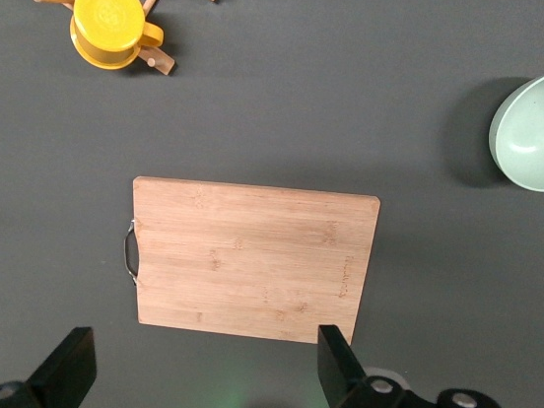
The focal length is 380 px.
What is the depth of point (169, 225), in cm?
53.6
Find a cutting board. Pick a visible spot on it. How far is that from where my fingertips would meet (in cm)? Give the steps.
Where the fingertips would meet: pixel (207, 350), depth ≈ 16.4 cm
Cutting board: pixel (253, 257), depth ≈ 54.0 cm
Ahead = object depth - fingertip depth = 54.0 - 16.4 = 37.6 cm
Right of the fingertips ≈ 4.2 cm
Down from the fingertips ≈ 1.0 cm
Straight-line distance = √(ahead² + right² + down²) = √(37.6² + 4.2² + 1.0²) = 37.8 cm
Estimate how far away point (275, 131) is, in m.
0.49
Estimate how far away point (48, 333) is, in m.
0.64
